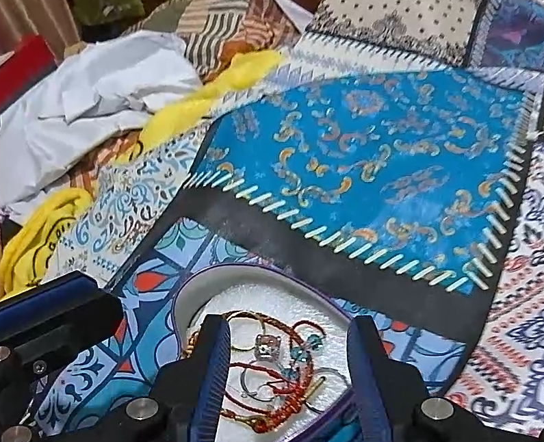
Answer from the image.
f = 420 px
* **distance from camera to the surface at column 527, row 408:** 13.0 centimetres.
* **farther one between the surface at column 478, row 329 and the surface at column 430, row 163:** The surface at column 430, row 163.
* **the surface at column 187, row 397 or the surface at column 535, row 315 farther away:** The surface at column 535, row 315.
* **the surface at column 495, row 358 distance from lens:** 16.5 centimetres.
